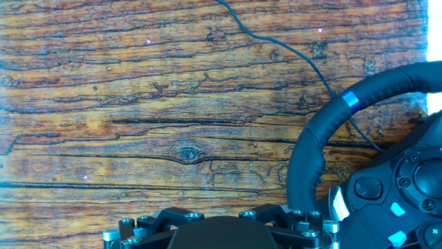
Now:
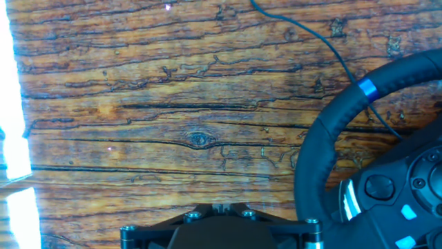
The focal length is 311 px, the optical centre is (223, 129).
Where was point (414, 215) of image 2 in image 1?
[403, 211]
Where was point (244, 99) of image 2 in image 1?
[233, 114]
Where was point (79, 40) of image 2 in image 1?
[71, 56]
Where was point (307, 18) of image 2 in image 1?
[291, 41]
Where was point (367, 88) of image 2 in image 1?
[350, 99]
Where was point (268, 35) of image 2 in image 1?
[256, 55]
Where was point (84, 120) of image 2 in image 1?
[71, 135]
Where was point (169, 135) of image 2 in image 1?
[158, 150]
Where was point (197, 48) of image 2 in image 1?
[188, 66]
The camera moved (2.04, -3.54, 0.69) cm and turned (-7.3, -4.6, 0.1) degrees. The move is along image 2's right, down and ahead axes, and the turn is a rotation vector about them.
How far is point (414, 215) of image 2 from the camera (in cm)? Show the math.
Same point in image 1: (403, 211)
Lens distortion: small
With the camera's turn undone = (403, 211) rotated by (7.3, 4.6, -0.1) degrees = (433, 172)
Disparity in y = 172 − 215 = -43 px
Pixels from centre = 172 − 129 = 43 px
Depth = (focal length × move down − pixels from centre × move ahead) ÷ disparity = (311 × (-3.54) − 43 × 0.69) ÷ (-43) = (-1100.94 − 29.67) ÷ (-43) = -1130.61 ÷ (-43) = 26.3 cm
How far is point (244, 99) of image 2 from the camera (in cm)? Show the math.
Same point in image 1: (233, 114)
Lens distortion: small
With the camera's turn undone = (233, 114) rotated by (7.3, 4.6, -0.1) degrees = (258, 74)
Disparity in y = 74 − 99 = -25 px
Pixels from centre = 74 − 129 = -55 px
Depth = (focal length × move down − pixels from centre × move ahead) ÷ disparity = (311 × (-3.54) − (-55) × 0.69) ÷ (-25) = (-1100.94 − (-37.95)) ÷ (-25) = -1062.99 ÷ (-25) = 42.5 cm
